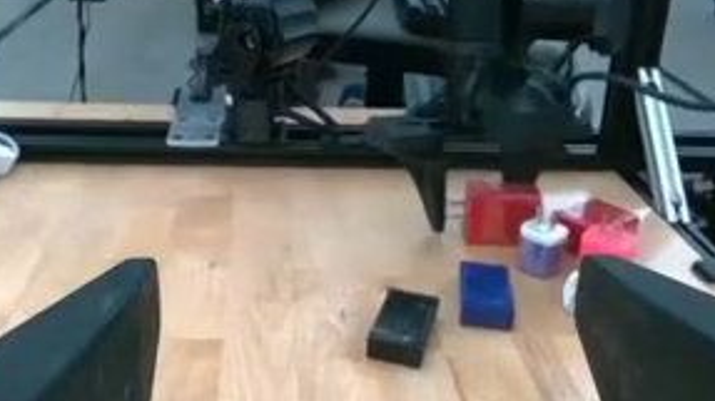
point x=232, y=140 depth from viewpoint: 77.5 cm
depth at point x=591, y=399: 49.2 cm
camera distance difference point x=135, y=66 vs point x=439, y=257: 262.4 cm
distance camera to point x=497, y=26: 59.8 cm
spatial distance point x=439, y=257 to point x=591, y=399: 17.5 cm
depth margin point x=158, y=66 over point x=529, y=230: 266.0 cm
